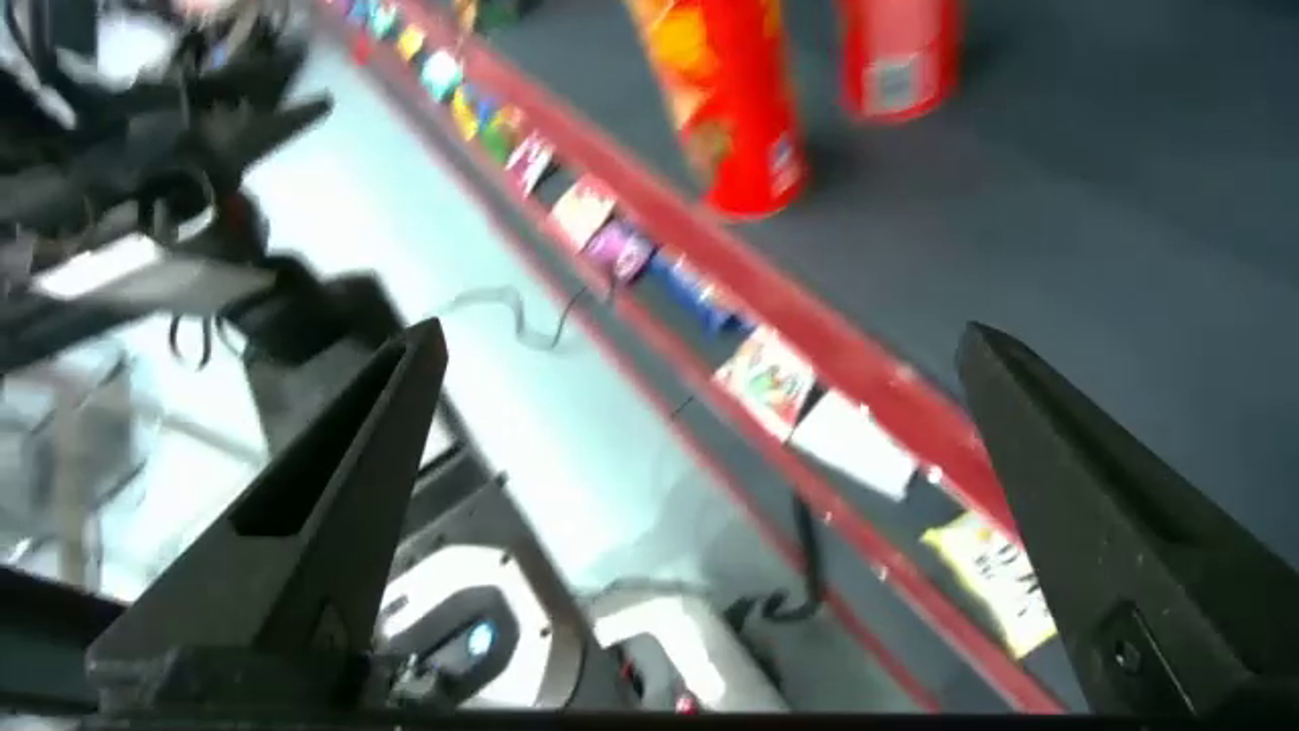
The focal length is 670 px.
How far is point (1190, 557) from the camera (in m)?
0.07
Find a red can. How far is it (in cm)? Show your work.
Position in the image: (900, 31)
Opposite edges: (843, 60), (956, 60)
Span in pixels = 956 - 843 = 113 px
Actual span ≈ 6.1 cm
Depth = focal length × actual span / span in pixels = 670 × 6.1 / 113 = 36.2 cm
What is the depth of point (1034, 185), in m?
0.34
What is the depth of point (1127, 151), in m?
0.34
